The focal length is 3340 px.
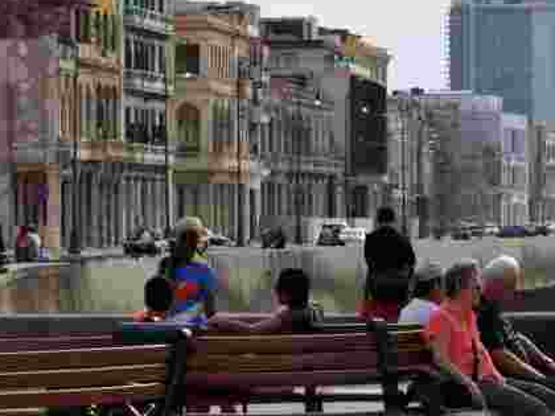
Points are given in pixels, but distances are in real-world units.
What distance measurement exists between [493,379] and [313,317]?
2482 millimetres

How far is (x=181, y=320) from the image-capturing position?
20081mm

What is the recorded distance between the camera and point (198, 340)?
17834 millimetres

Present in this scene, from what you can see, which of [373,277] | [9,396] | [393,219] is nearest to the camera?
[9,396]

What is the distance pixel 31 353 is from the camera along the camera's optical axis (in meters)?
16.7

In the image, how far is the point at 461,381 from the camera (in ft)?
58.0

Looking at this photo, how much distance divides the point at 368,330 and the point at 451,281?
0.55m

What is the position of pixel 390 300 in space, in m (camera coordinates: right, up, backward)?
(0.68, -0.56, -20.21)

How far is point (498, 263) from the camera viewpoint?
18.5m

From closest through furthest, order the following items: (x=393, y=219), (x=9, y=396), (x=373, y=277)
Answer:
(x=9, y=396), (x=373, y=277), (x=393, y=219)

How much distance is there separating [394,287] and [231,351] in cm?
253

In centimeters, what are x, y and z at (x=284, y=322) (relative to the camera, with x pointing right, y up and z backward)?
(4, -65, -1901)

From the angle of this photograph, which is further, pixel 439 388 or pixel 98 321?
pixel 98 321

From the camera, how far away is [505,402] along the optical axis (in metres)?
17.6

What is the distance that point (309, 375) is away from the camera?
17.8 meters

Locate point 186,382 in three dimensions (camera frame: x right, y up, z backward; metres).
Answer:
(-0.49, -0.94, -17.93)

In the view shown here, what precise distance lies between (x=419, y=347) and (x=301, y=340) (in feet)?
2.19

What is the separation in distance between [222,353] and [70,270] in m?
36.4

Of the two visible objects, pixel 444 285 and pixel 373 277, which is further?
pixel 373 277

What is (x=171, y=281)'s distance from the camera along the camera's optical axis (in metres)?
21.2

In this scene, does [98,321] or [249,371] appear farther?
[98,321]

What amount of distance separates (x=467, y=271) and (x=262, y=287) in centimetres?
5597

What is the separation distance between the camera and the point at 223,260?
70550 millimetres
